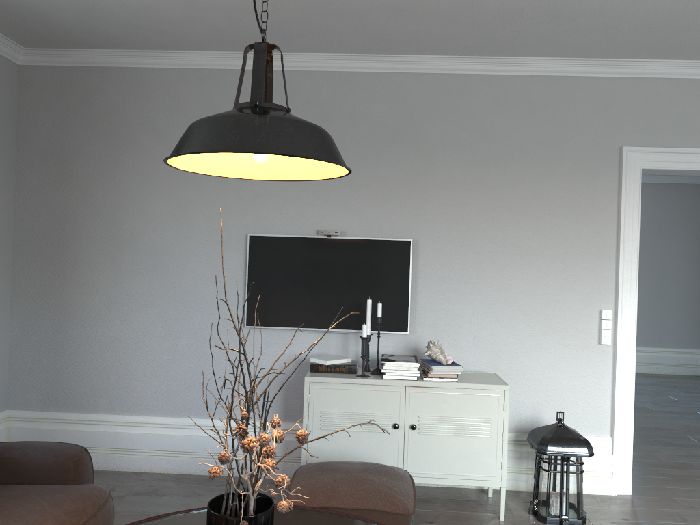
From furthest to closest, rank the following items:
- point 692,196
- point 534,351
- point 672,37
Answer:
point 692,196 > point 534,351 > point 672,37

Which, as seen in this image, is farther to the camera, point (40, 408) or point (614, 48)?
point (40, 408)

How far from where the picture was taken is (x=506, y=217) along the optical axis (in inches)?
153

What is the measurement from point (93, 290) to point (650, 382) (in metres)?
6.79

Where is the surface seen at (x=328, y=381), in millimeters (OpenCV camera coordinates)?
(-121, 695, 3418)

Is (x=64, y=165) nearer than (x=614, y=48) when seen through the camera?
No

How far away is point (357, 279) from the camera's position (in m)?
3.90

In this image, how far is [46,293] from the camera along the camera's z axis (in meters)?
4.02

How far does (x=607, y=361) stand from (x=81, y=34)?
3849mm

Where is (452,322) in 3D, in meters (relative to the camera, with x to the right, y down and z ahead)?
(0.66, 0.41, 3.91)

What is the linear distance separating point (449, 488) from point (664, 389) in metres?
4.68

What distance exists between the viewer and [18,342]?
403 centimetres

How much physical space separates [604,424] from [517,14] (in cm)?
254

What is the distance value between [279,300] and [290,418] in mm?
776

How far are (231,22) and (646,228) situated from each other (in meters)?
7.00

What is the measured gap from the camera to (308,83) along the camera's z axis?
3955 mm

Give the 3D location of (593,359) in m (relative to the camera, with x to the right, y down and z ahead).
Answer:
(1.56, 0.65, 3.87)

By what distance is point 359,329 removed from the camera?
3893mm

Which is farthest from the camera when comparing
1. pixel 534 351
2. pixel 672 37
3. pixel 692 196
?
pixel 692 196

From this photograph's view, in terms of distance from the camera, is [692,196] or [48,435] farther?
[692,196]

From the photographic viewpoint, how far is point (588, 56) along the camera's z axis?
3.76m

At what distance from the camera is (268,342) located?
3.96 meters

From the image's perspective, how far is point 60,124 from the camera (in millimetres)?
4028
